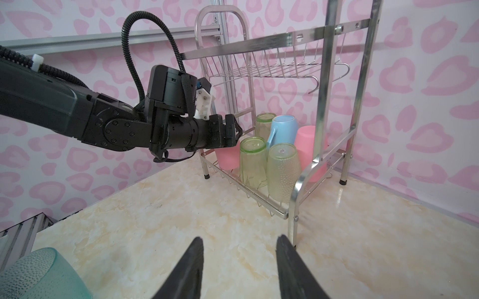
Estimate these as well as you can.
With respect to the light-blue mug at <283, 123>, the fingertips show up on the left side of the frame.
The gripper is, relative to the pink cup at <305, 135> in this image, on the left.
